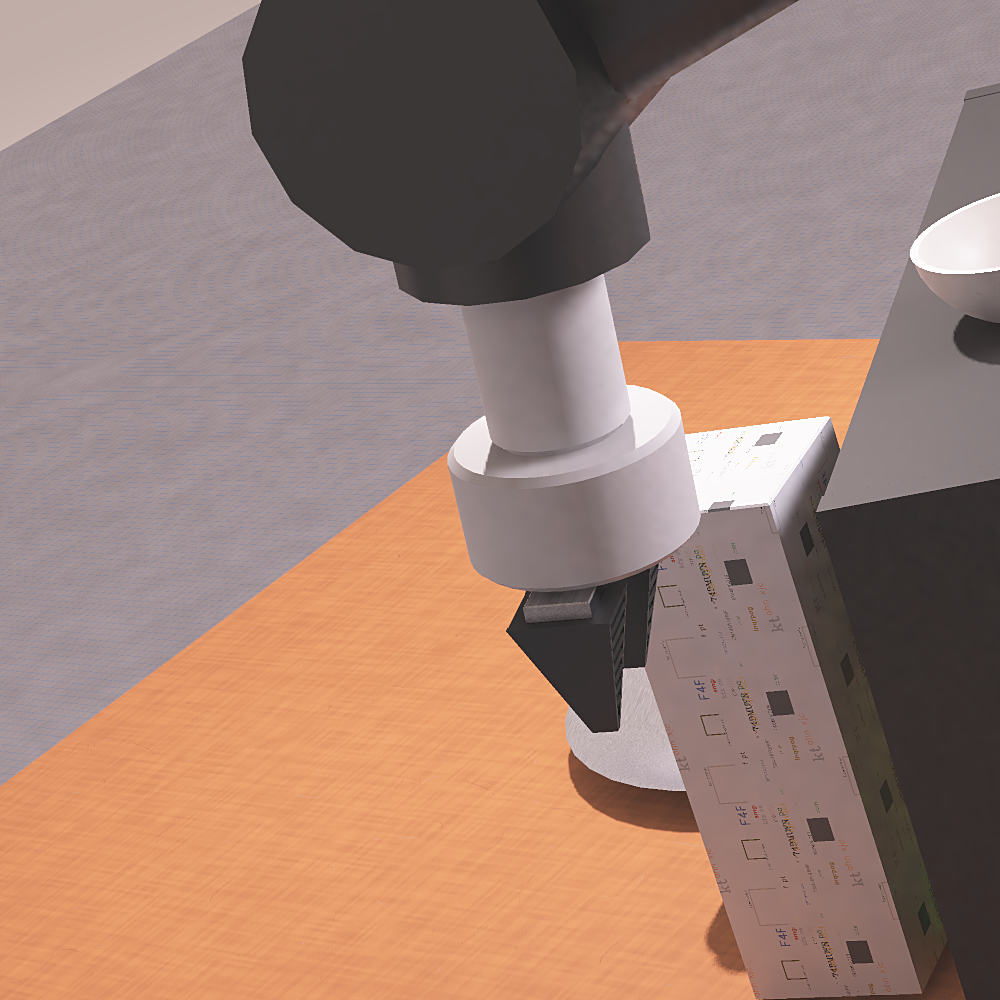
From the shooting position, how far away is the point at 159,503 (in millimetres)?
4224

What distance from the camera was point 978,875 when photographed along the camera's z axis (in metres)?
1.15

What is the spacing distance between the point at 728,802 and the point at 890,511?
0.16 meters

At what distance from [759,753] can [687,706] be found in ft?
0.10

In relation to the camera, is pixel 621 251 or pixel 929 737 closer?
pixel 621 251

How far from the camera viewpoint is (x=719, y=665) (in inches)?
46.35

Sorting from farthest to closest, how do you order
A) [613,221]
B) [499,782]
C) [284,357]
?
[284,357], [499,782], [613,221]

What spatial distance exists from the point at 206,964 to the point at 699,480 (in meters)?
0.38

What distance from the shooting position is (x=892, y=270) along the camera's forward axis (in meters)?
4.15

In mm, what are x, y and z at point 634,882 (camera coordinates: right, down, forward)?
(56, 160, 1363)

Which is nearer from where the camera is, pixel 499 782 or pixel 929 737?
pixel 929 737

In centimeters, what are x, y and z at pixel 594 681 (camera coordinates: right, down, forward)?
(2.9, 5.7, 101.8)

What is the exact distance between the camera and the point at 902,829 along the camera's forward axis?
47.69 inches

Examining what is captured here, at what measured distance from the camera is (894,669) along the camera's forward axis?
112.3 cm

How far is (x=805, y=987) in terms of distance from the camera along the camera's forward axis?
4.041 feet

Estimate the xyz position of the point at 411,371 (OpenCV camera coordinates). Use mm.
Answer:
(-119, -173, 4385)

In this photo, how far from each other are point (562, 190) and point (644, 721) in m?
0.59

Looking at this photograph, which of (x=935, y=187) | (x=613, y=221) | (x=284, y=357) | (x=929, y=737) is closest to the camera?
(x=613, y=221)

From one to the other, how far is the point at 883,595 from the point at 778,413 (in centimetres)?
68.1

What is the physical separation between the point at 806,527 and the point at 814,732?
0.07 m

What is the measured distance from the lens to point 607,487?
99.1 centimetres

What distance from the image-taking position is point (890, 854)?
119.9 cm

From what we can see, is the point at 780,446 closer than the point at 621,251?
No
